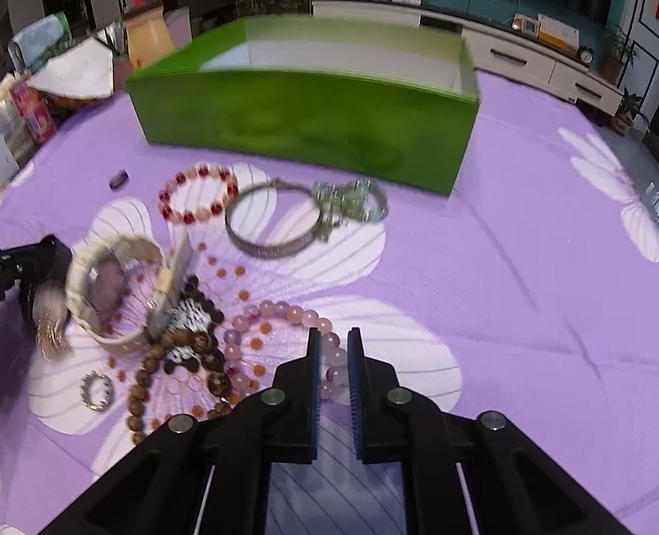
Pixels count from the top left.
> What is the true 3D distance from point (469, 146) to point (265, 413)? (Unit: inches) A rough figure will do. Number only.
10
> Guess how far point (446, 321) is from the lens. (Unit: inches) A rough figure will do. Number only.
6
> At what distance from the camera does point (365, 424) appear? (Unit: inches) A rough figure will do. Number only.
3
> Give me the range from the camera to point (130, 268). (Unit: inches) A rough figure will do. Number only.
6
